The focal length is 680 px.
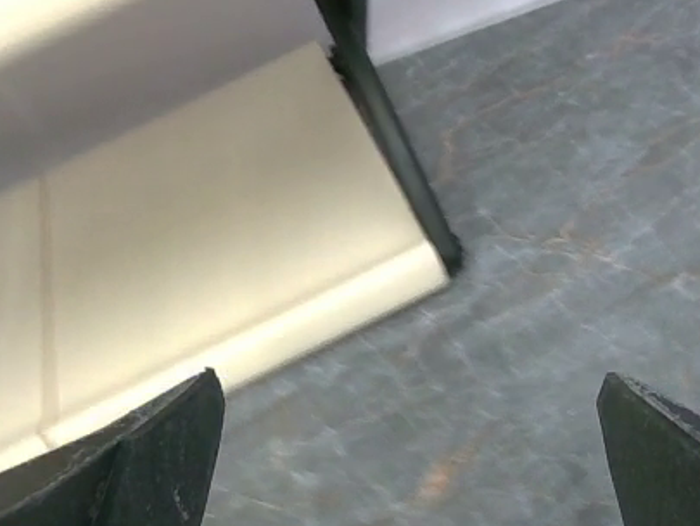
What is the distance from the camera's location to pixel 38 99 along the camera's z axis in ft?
1.807

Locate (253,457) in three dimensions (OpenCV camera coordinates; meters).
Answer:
(-0.049, 0.101, 0.351)

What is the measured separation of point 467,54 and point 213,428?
41.4cm

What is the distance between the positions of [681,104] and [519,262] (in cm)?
14.9

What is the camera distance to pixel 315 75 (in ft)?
1.641

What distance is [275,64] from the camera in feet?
1.735

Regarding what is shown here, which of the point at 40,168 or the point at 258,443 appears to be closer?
the point at 258,443

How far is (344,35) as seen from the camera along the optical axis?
0.349m

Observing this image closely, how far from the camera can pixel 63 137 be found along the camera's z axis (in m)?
0.570

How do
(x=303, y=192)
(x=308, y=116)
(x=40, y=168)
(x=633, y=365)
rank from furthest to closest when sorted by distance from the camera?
(x=40, y=168) > (x=308, y=116) > (x=303, y=192) > (x=633, y=365)

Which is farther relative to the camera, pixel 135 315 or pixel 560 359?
pixel 135 315

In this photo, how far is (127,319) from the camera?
1.342 feet

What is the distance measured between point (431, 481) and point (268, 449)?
0.294ft

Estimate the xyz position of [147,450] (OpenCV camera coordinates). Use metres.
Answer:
(-0.033, 0.031, 0.113)

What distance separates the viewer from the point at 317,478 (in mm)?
331

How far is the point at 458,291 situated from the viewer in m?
0.370

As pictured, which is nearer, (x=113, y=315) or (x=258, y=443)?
(x=258, y=443)

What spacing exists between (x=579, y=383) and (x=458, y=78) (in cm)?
25.5

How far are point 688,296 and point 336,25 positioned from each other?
222 millimetres

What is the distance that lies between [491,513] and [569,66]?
30.6 cm

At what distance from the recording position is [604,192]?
37.8 centimetres

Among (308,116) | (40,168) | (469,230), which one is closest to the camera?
(469,230)

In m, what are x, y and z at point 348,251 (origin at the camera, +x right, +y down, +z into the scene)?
(0.000, -0.006, 0.380)
